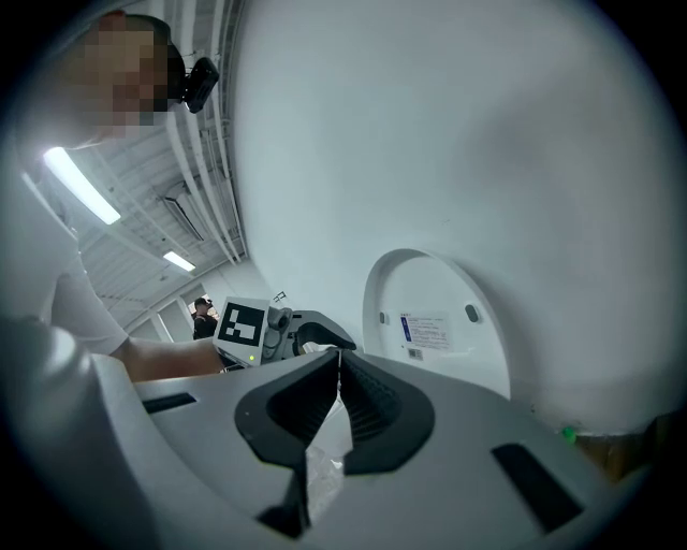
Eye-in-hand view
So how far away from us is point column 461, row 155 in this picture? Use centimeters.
22.4 cm.
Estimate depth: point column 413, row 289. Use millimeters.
399 mm.
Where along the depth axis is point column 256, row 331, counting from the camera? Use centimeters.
19.2 cm.
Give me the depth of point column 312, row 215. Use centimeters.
71.7 cm.
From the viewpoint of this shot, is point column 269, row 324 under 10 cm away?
No.
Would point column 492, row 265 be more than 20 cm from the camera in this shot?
Yes.
